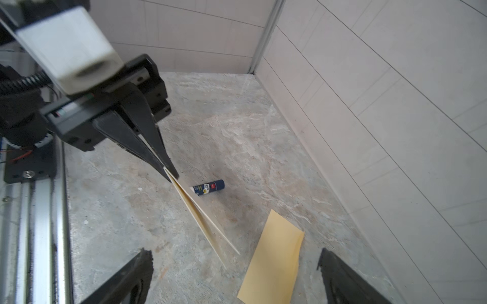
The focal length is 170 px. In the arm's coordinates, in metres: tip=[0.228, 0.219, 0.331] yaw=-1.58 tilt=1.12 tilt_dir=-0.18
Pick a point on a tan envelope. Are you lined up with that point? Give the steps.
Tan envelope: at (276, 263)
Where the gripper would land, going straight down: (178, 287)
Offset right in the picture ~ 0.227 m
Offset up in the picture ~ 0.046 m
Picture right, in the arm's axes = (cos(yaw), sin(yaw)) = (cos(-1.58), sin(-1.58)) = (-0.009, -1.000)
Picture up, in the arm's axes = (-sin(yaw), cos(yaw)) = (1.000, -0.009)
Move = offset right * picture right + offset up * picture up = 0.227 * (-0.009, -1.000) + 0.046 * (1.000, -0.009) = (0.044, -0.227) m
Target = tip + move = (0.228, 0.219) + (0.044, -0.227) = (0.272, -0.008) m
Length of the move = sqrt(0.044**2 + (-0.227)**2) = 0.231 m
Lined up (within 0.02 m)? 0.231 >= 0.02, so no
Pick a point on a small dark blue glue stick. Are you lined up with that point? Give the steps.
Small dark blue glue stick: at (208, 187)
Where the gripper would land, going straight down: (178, 287)
Offset right in the picture ~ 0.035 m
Offset up in the picture ~ 0.196 m
Picture right, in the arm's axes = (cos(yaw), sin(yaw)) = (cos(-1.58), sin(-1.58)) = (-0.009, -1.000)
Picture up, in the arm's axes = (-sin(yaw), cos(yaw)) = (1.000, -0.009)
Move = offset right * picture right + offset up * picture up = 0.035 * (-0.009, -1.000) + 0.196 * (1.000, -0.009) = (0.196, -0.037) m
Target = tip + move = (0.228, 0.219) + (0.196, -0.037) = (0.424, 0.182) m
Length of the move = sqrt(0.196**2 + (-0.037)**2) = 0.199 m
Lined up (within 0.02 m)? 0.199 >= 0.02, so no
